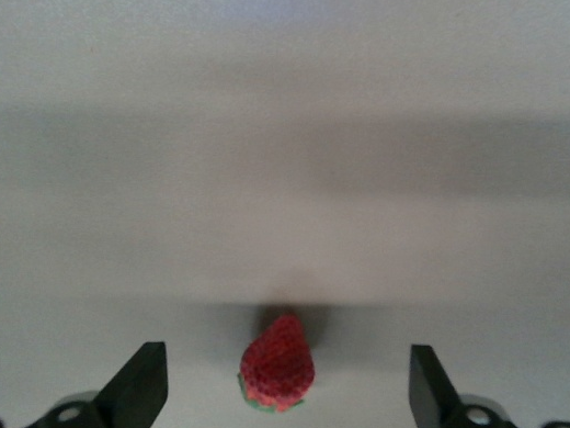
Prompt: I need the offset from my fingertips to the red strawberry @ x=277, y=372 along my own left/right, up/down and forward/back axes. (Unit: mm)
Response: Left: 6 mm; down: 10 mm; forward: 4 mm.

